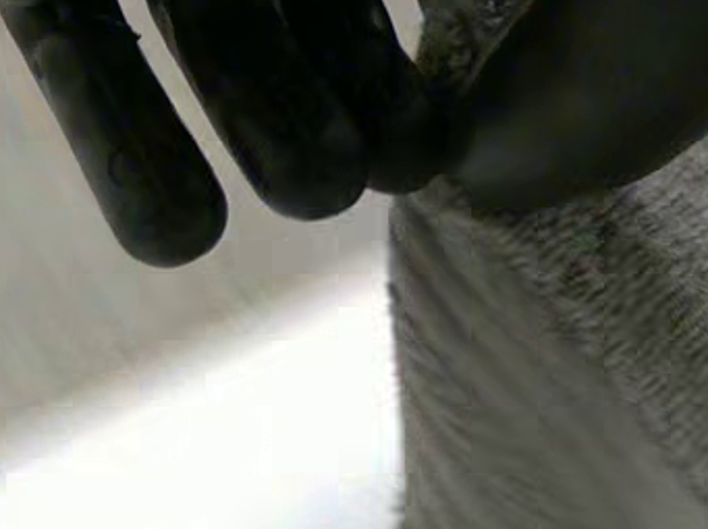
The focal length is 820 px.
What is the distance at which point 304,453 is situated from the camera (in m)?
0.442

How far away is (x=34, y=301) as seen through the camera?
21.06 inches

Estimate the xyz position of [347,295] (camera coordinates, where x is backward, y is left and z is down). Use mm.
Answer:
(-577, 4, 22)

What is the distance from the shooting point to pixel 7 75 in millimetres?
495

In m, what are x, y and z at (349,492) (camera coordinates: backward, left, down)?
(-0.401, 0.002, 0.111)

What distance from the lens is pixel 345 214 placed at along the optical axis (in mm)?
571

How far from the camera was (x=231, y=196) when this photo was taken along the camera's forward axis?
1.795 feet

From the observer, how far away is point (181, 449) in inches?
19.28

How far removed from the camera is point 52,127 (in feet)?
1.671

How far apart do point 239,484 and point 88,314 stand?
0.175 m

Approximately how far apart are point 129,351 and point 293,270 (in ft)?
0.400

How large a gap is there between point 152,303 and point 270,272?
81 mm

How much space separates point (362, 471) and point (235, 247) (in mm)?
204

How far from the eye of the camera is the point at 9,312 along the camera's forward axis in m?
0.533

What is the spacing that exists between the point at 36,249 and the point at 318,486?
0.806 feet

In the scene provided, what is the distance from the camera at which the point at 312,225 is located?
56.6cm

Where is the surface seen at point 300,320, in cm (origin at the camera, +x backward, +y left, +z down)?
(-57.1, 3.7, 3.9)
